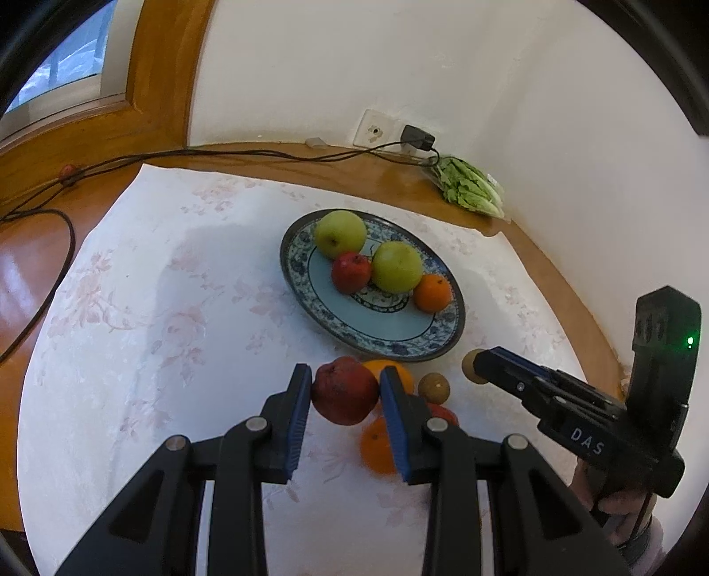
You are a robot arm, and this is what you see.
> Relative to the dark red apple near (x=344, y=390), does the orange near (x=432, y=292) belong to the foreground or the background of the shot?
the background
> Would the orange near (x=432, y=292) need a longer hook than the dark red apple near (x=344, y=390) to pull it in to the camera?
yes
